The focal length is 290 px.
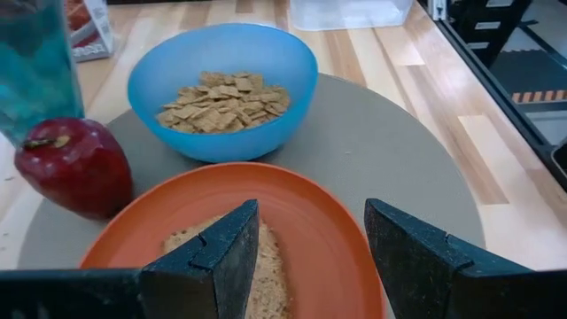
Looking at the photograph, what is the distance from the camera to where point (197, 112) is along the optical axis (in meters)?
0.270

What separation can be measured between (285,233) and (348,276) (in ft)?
0.182

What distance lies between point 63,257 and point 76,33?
0.985ft

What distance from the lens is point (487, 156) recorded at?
280mm

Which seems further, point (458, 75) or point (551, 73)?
point (551, 73)

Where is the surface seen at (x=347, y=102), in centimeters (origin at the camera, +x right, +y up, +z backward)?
(7.1, 6.9, -33.2)

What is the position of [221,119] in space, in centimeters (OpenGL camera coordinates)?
(-6.1, 4.0, -26.7)

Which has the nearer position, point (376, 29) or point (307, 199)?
point (307, 199)

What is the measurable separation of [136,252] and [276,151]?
0.489ft

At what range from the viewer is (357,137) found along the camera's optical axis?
0.296 metres

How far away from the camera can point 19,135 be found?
10.01 inches

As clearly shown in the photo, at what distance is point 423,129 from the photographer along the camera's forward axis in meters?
0.302

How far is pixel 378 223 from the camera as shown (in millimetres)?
92

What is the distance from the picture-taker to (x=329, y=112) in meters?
0.321

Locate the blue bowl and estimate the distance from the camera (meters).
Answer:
(221,89), 0.298 meters

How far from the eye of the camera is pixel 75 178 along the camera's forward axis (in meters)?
0.194

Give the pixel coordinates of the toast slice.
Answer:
(265, 275)

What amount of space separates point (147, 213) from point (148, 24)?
379 mm

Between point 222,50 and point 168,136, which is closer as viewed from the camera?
point 168,136
